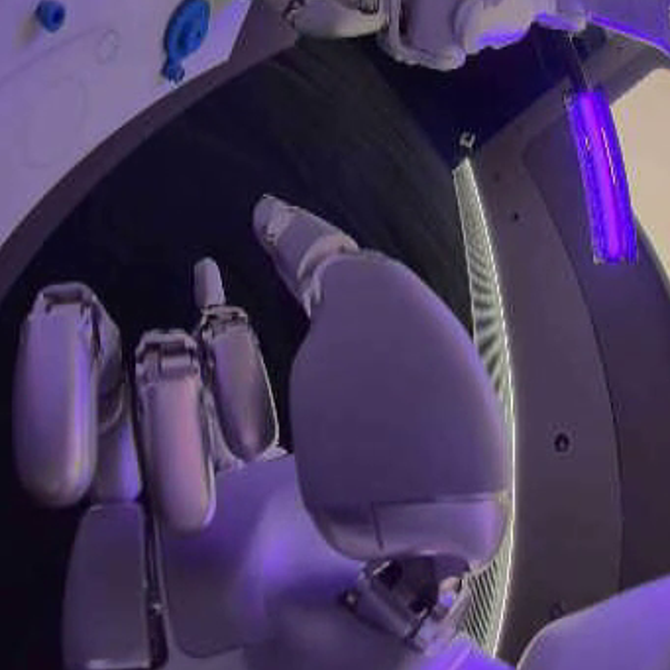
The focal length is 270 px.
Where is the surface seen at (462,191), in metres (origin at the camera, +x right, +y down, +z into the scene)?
(1.232, -1.030, 2.219)

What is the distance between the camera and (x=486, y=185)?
6.650ft

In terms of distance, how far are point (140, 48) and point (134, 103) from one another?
5.9cm

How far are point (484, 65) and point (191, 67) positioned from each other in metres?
2.737

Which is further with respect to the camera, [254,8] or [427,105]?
[427,105]

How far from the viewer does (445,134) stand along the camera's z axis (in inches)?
88.24

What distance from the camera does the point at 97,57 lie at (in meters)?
0.097

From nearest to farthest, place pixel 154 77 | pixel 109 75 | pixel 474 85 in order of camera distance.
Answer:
pixel 109 75
pixel 154 77
pixel 474 85

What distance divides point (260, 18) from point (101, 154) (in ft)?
1.084

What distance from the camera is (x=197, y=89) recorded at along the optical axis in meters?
0.302

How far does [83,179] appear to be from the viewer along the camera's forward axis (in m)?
0.179

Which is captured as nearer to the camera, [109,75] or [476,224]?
[109,75]

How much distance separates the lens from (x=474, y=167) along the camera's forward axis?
221.7 centimetres

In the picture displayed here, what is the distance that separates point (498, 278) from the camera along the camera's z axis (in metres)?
1.630

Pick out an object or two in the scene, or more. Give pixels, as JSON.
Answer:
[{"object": "board", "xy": [0, 69]}, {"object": "palm", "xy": [244, 555]}]

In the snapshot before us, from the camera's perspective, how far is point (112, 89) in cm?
13.5

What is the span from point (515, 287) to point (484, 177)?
1065 millimetres

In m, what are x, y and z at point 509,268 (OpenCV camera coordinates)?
(1.194, -0.327, 1.589)
